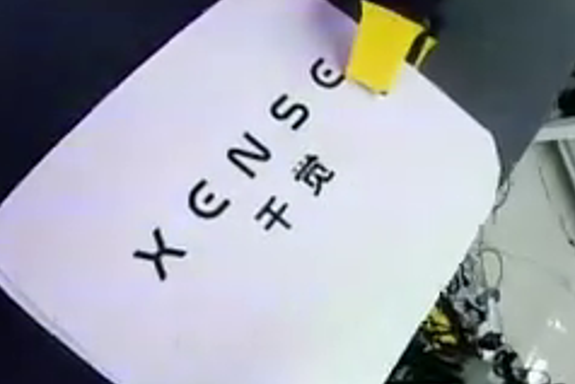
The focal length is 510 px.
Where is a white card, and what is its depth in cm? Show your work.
Location: (315, 206)
Endpoints: (105, 102), (409, 340)
Size in the image = √((409 - 105)² + (340 - 102)²) = 386 px
Physical size ≈ 15.7 cm
Depth = focal length × physical size / size in the image = 510 × 15.7 / 386 = 20.7 cm
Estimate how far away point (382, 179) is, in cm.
21.0
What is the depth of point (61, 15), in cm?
21.5
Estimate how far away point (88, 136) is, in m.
0.189
